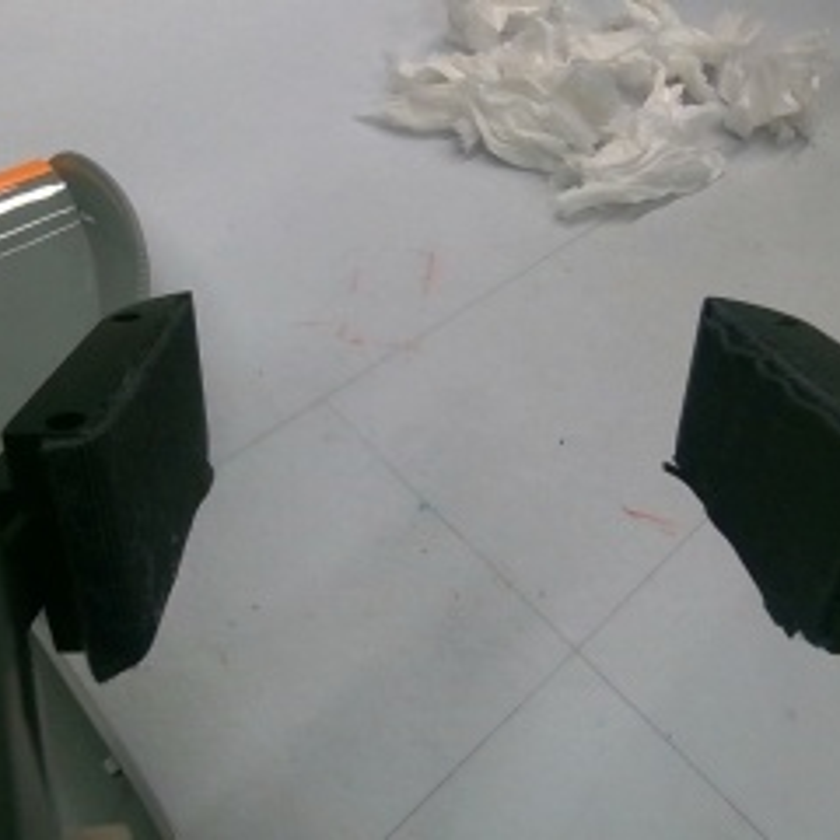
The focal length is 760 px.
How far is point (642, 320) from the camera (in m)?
0.236
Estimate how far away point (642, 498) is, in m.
0.198
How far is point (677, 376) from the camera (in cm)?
22.3
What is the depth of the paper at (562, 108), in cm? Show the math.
Real size ≈ 17.2 cm
Endpoints: (386, 108), (813, 108)
Apparent size = 813 - 386 = 427 px
Depth = focal length × real size / apparent size = 760 × 17.2 / 427 = 30.6 cm
